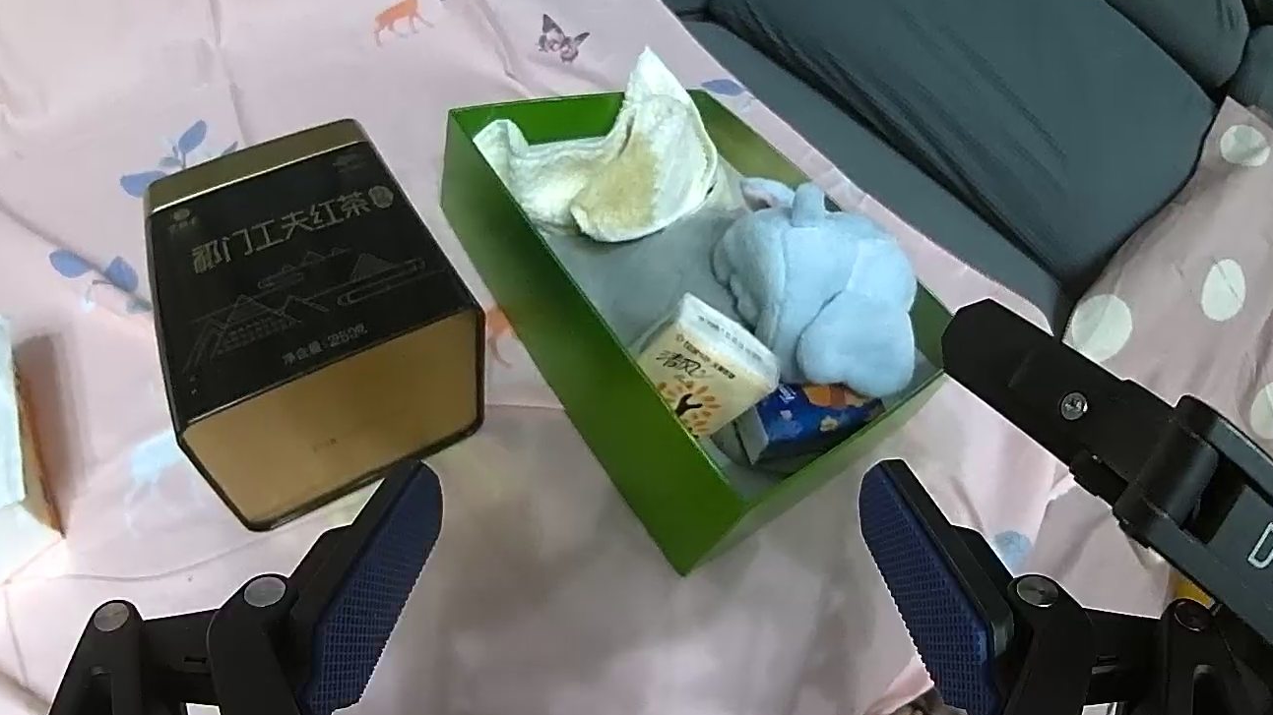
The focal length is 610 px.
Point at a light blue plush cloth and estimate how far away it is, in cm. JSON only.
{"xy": [827, 288], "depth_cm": 26.0}
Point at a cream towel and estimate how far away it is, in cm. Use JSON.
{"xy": [620, 170], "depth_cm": 33.1}
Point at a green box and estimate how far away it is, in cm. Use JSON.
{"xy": [561, 308], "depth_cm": 26.2}
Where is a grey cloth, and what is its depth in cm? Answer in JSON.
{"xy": [650, 268], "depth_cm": 34.3}
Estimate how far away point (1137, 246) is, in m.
0.477
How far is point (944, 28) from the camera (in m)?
0.598
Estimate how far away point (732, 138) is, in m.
0.417
